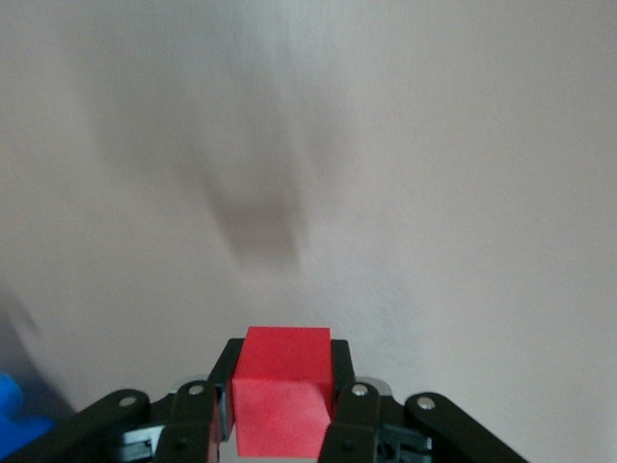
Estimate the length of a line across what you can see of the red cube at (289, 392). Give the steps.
Real size ≈ 3.2 cm
Edge pixels: (232, 391), (331, 393)
Size in the image = √((331 - 232)² + (393 - 391)²) = 99 px
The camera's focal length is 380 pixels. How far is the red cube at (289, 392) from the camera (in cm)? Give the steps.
Depth = focal length × real size / size in the image = 380 × 3.2 / 99 = 12.3 cm
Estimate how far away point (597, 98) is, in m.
0.188
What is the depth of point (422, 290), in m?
0.216
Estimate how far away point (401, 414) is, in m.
0.112
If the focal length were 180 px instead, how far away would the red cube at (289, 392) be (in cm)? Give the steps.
Depth = focal length × real size / size in the image = 180 × 3.2 / 99 = 5.8 cm
